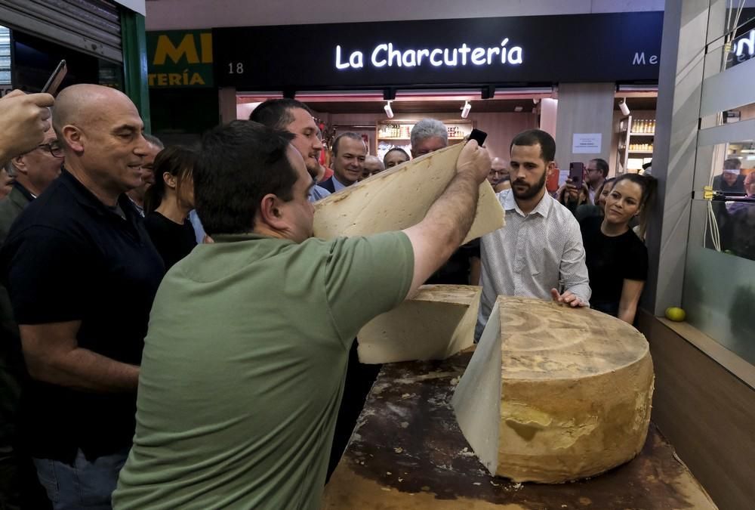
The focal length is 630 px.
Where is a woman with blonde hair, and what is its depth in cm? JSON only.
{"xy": [619, 248], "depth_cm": 323.0}
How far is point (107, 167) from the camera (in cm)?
205.2
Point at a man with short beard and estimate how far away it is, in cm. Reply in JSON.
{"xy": [532, 235], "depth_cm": 283.2}
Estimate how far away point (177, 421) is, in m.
1.498
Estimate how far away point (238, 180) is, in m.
1.546
